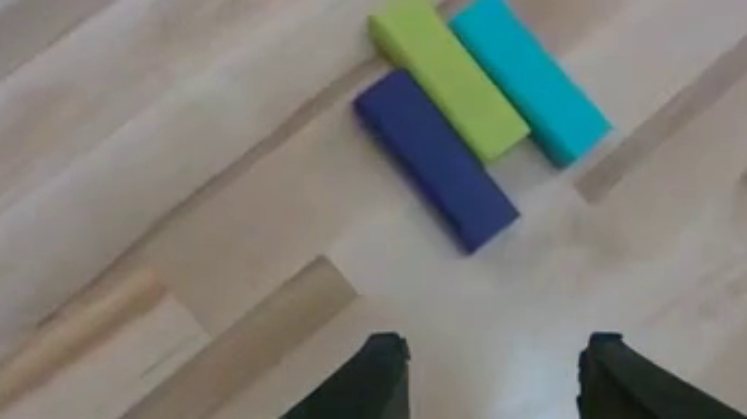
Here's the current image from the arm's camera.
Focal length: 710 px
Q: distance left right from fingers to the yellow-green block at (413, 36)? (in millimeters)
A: Left by 18 mm.
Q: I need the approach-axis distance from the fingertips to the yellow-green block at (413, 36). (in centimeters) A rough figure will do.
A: 19 cm.
